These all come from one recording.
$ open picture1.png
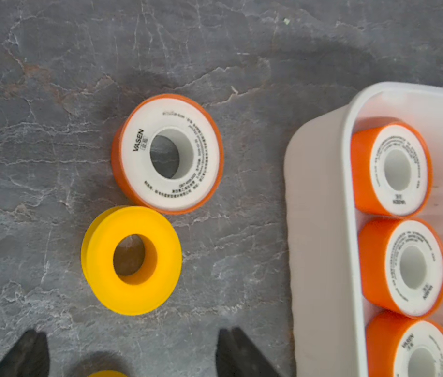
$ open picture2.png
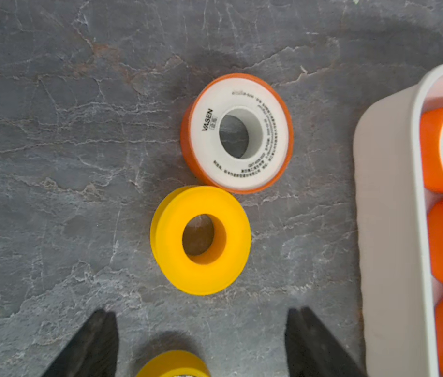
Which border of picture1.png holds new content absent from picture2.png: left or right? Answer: Right
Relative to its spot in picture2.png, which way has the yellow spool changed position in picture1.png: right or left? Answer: Left
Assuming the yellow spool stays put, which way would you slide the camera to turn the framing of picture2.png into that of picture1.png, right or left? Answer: Right
